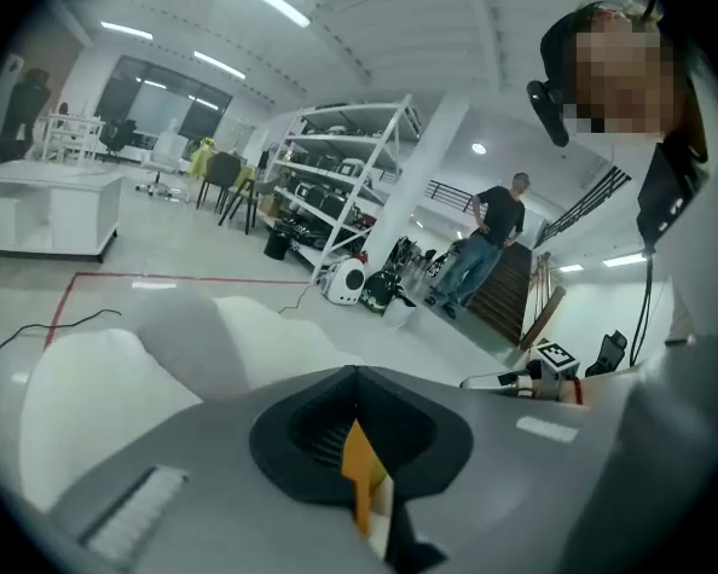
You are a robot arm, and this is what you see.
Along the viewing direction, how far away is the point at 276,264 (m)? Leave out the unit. 1.577
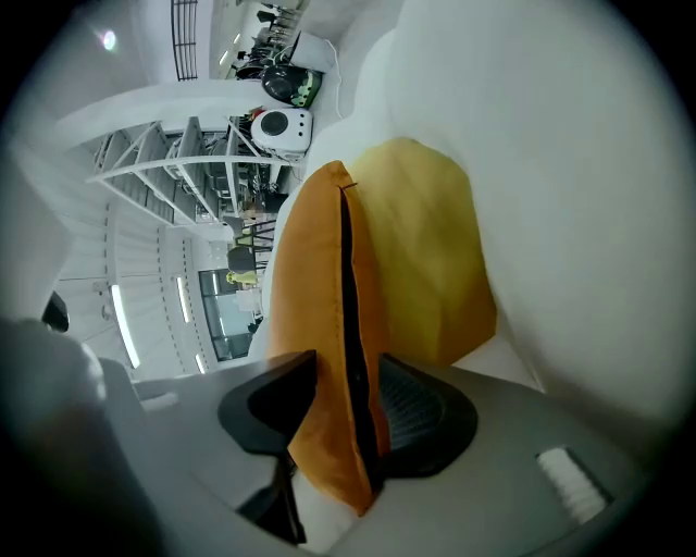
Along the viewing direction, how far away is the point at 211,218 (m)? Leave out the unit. 2.071
